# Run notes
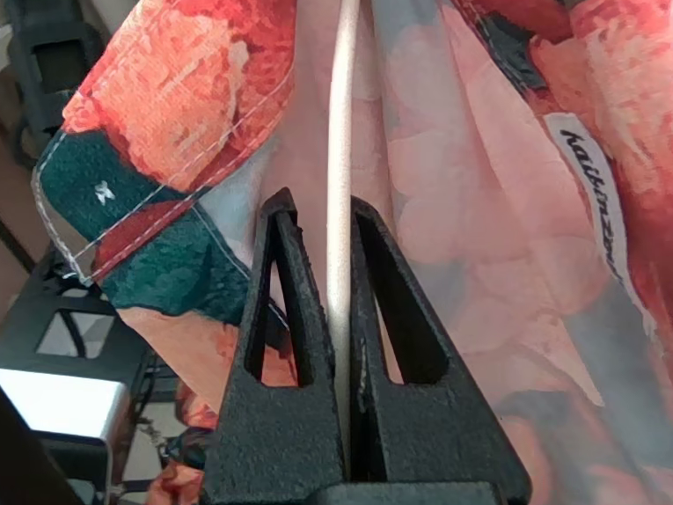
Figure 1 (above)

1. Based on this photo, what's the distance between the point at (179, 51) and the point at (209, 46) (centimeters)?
~0.6 centimetres
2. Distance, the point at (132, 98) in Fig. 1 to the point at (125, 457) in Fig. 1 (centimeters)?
~43.8 centimetres
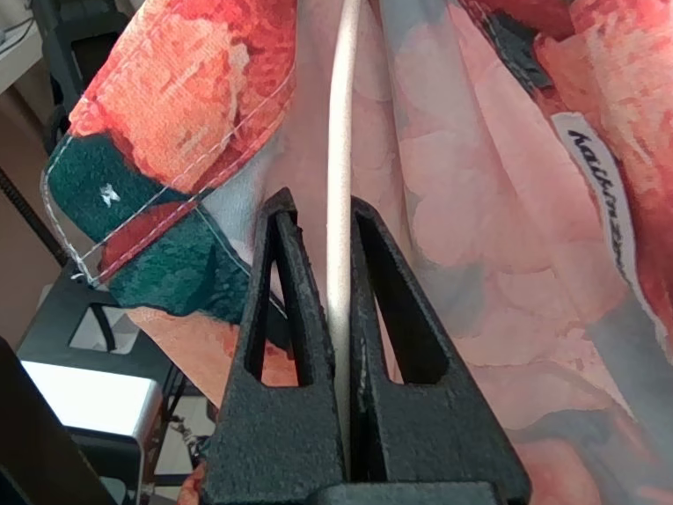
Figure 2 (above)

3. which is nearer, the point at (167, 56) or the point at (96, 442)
The point at (167, 56)
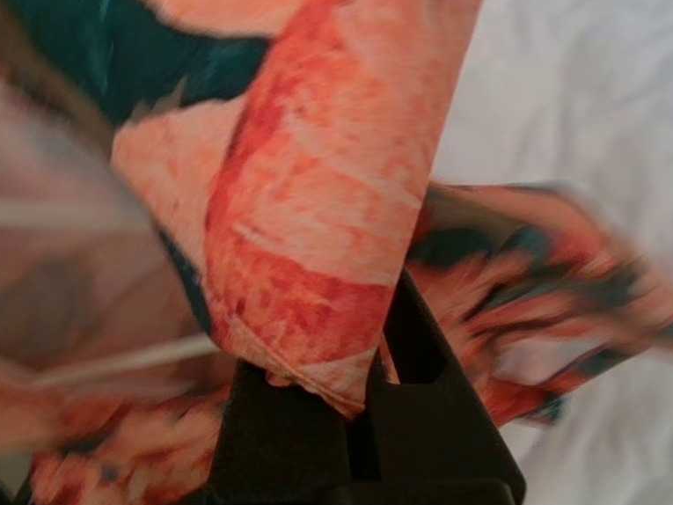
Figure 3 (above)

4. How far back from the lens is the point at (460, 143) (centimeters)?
~43.3 centimetres
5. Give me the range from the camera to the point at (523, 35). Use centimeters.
~42.4 centimetres
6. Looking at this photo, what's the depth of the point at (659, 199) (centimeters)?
~40.5 centimetres
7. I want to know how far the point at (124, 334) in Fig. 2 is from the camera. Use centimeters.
~52.3 centimetres
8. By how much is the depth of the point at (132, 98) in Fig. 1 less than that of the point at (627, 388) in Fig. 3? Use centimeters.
28.2 centimetres
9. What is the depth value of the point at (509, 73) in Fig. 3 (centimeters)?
~42.6 centimetres
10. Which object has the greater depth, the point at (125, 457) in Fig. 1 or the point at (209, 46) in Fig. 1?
The point at (125, 457) in Fig. 1
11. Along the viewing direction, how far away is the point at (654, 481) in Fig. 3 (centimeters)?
~38.5 centimetres
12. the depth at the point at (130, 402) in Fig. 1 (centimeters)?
~47.4 centimetres
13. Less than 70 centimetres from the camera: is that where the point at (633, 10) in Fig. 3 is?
Yes
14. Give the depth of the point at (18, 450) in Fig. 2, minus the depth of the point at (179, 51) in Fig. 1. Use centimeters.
15.3 centimetres
